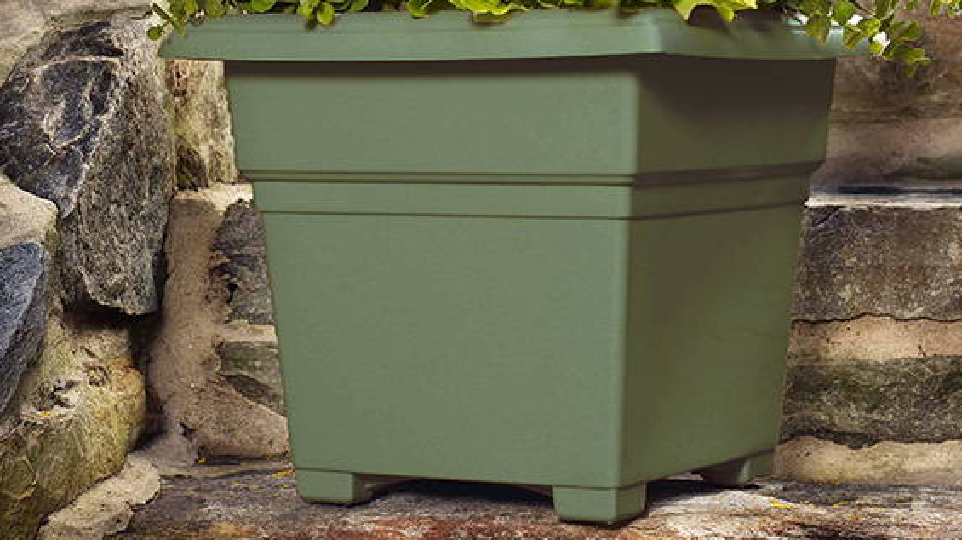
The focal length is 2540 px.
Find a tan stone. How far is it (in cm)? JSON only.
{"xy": [55, 443], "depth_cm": 162.9}
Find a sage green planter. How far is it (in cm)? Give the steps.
Location: (528, 244)
Edge pixels: (257, 203), (794, 275)
Size in the image = sqrt((794 - 257)^2 + (275 - 203)^2) = 542 px
Real size: about 33.5 cm
Distance = focal length * real size / size in the image = 2540 * 33.5 / 542 = 157.0 cm
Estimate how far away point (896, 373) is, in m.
1.79
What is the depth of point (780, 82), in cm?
163.3
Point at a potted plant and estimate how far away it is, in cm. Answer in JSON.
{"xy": [540, 11], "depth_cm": 151.3}
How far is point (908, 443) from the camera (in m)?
1.78
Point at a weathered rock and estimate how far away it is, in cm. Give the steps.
Location: (94, 157)
Edge pixels: (67, 31), (128, 314)
Size in the image = sqrt((128 - 67)^2 + (314 - 31)^2) = 289 px
Real size: about 19.9 cm
Distance = focal length * real size / size in the image = 2540 * 19.9 / 289 = 174.9 cm
